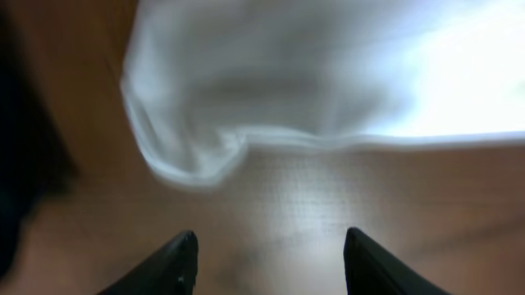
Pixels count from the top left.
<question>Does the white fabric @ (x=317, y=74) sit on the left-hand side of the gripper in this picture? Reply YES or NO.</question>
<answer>NO</answer>
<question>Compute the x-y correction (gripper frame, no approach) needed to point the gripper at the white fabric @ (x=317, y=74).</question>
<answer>2.9 centimeters to the right, 4.5 centimeters up</answer>
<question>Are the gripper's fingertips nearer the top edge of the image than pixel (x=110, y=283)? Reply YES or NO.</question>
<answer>YES</answer>
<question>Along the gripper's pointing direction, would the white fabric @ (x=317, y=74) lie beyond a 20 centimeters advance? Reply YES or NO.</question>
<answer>NO</answer>
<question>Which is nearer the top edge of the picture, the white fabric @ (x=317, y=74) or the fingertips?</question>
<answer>the white fabric @ (x=317, y=74)</answer>
